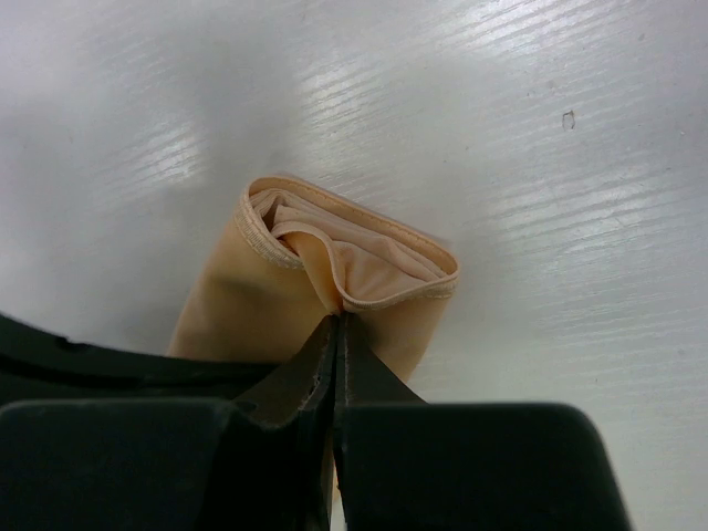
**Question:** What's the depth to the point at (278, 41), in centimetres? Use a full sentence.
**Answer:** As far as I can tell, the point at (278, 41) is 12.9 cm from the camera.

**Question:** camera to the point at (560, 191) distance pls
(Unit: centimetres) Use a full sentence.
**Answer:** Measured from the camera, the point at (560, 191) is 13.0 cm away.

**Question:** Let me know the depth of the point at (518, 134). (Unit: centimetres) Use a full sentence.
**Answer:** From where the picture was taken, the point at (518, 134) is about 12.6 cm away.

